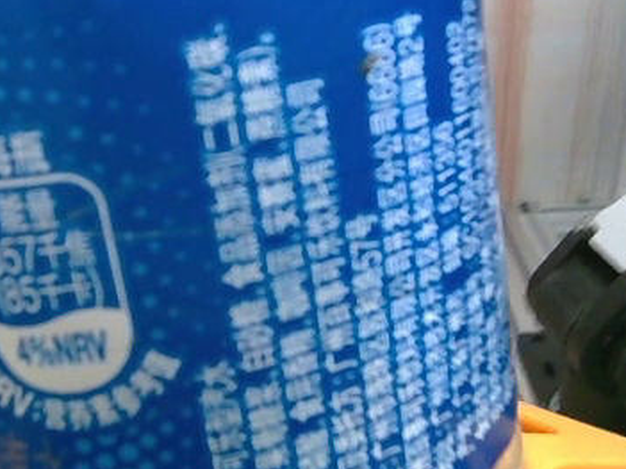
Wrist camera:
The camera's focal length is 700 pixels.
Tell me if the spot at pixel column 354, row 464 is beyond 70 mm from the camera. Answer in JSON.
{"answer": false}

Estimate depth: the spot at pixel column 525, row 31. (in millimetres) Answer in JSON.
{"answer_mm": 690}

What's the straight distance from the spot at pixel column 548, row 425 over to the spot at pixel column 354, row 464? (in millimetres) Answer in JSON.
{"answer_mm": 40}

In this picture, how far from the camera is the spot at pixel column 555, row 428? (in millimetres) Answer in JSON.
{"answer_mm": 85}

dist the spot at pixel column 525, row 31 to the spot at pixel column 327, row 91? (in millimetres) Answer in JSON.
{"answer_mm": 698}

Estimate the camera's range to the spot at pixel column 327, row 91. (in millimetres) Answer in JSON.
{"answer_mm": 49}

Between the spot at pixel column 195, row 455 and the spot at pixel column 601, row 29, which is at greater depth? Answer in JSON.
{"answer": "spot at pixel column 601, row 29"}

How long would a straight line from the spot at pixel column 601, row 29 to the spot at pixel column 555, row 428 be? (in millimetres) Answer in JSON.
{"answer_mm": 692}

